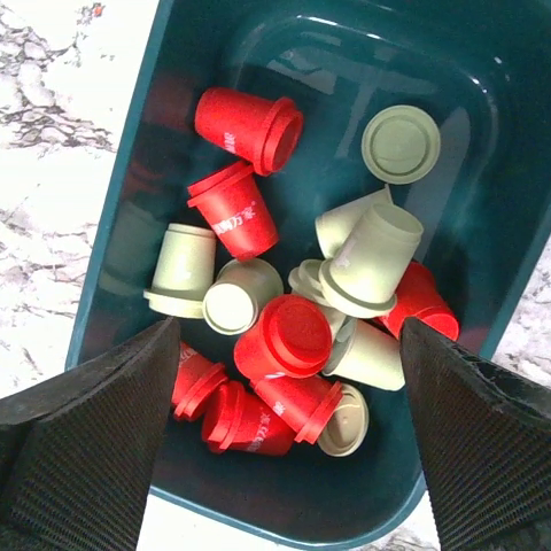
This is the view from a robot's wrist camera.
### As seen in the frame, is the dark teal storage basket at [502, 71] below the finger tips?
No

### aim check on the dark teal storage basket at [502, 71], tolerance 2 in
No

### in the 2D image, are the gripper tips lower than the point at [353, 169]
Yes

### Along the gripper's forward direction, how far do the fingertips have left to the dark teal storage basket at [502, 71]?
About 117 mm

